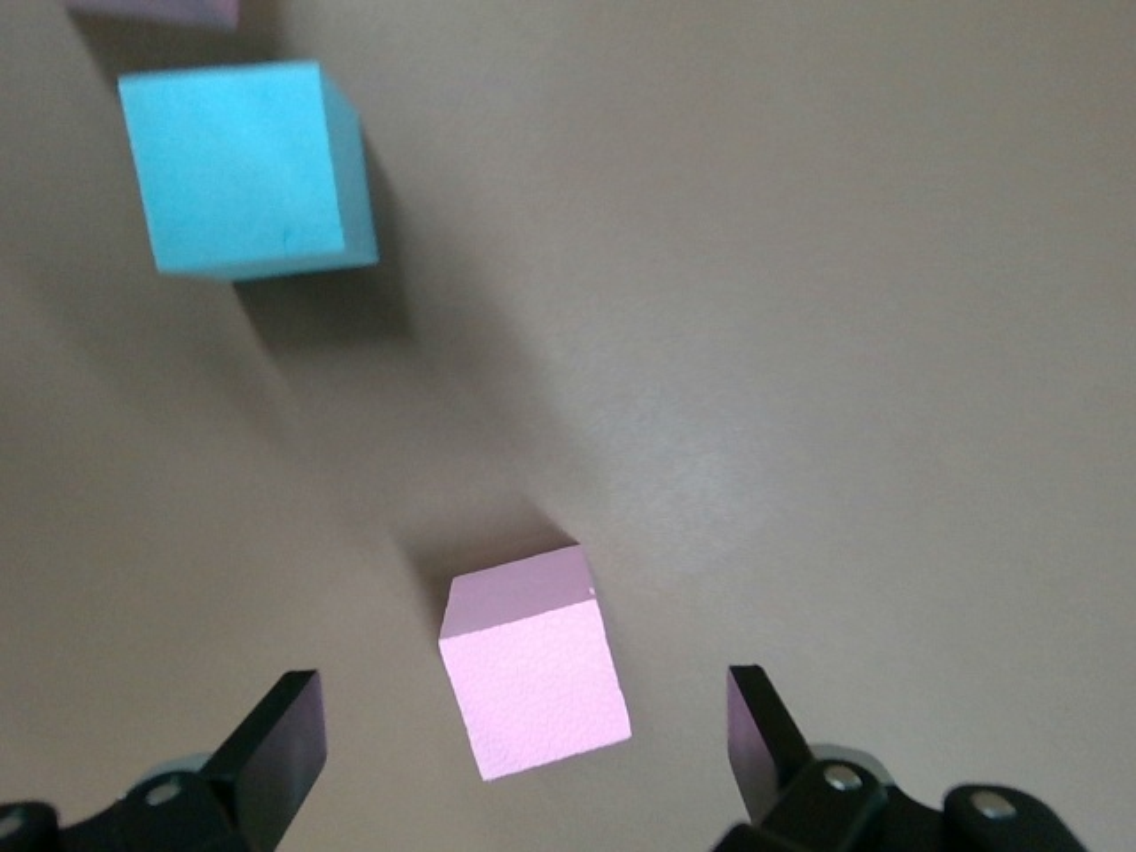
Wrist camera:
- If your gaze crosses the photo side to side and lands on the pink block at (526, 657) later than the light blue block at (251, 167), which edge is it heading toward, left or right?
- right
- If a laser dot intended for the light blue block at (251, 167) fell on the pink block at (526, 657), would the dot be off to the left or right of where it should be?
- right
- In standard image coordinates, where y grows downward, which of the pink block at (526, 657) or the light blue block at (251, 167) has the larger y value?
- the pink block
